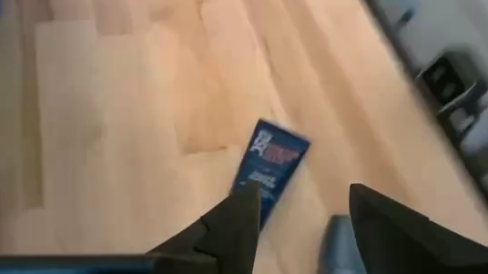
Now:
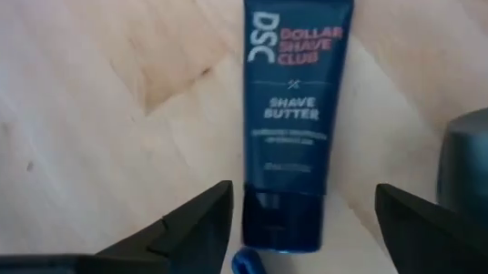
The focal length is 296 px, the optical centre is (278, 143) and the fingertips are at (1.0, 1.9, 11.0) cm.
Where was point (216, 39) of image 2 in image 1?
[234, 134]
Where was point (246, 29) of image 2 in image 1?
[253, 136]
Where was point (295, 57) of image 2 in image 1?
[272, 158]
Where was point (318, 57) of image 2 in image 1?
[283, 163]
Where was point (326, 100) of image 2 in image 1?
[280, 182]
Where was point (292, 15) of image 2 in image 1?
[278, 139]
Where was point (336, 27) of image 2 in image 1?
[297, 153]
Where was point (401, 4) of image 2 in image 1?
[332, 155]
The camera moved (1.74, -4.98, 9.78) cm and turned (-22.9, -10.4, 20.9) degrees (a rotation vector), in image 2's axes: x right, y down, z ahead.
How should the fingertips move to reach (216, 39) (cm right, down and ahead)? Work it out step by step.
In image 1: (234, 134)
Lens distortion: small
Corrected for the turn = (234, 134) rotated by (22.9, 10.4, -20.9) degrees = (263, 19)
Disparity in x = 263 − 216 = 47 px
Pixels from centre = 263 − 278 = -15 px
Depth = (focal length × move right − pixels from centre × move ahead) ÷ disparity = (296 × 1.74 − (-15) × 9.78) ÷ 47 = (515.04 − (-146.7)) ÷ 47 = 661.74 ÷ 47 = 14.1 cm
Right of the camera = (x − centre x) × depth ÷ focal length = (216 − 278) × 14.1 ÷ 296 = -3.0 cm
Down from the camera = (y − centre y) × depth ÷ focal length = (39 − 143) × 14.1 ÷ 296 = -5.0 cm
From the fingertips = (right, down, depth) − fingertips = (-3.0, -5.0, 14.1) − (1.0, 1.9, 11.0) = (-4.0, -6.9, 3.1) cm
Is that point where the fingertips would close? no
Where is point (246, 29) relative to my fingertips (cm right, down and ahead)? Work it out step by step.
In image 1: (253, 136)
Lens distortion: small
Corrected for the turn = (253, 136) rotated by (22.9, 10.4, -20.9) degrees = (283, 13)
Disparity in x = 283 − 246 = 37 px
Pixels from centre = 283 − 278 = 5 px
Depth = (focal length × move right − pixels from centre × move ahead) ÷ disparity = (296 × 1.74 − 5 × 9.78) ÷ 37 = (515.04 − 48.9) ÷ 37 = 466.14 ÷ 37 = 12.6 cm
Right of the camera = (x − centre x) × depth ÷ focal length = (246 − 278) × 12.6 ÷ 296 = -1.4 cm
Down from the camera = (y − centre y) × depth ÷ focal length = (29 − 143) × 12.6 ÷ 296 = -4.9 cm
From the fingertips = (right, down, depth) − fingertips = (-1.4, -4.9, 12.6) − (1.0, 1.9, 11.0) = (-2.4, -6.8, 1.6) cm
Is that point where the fingertips would close? no
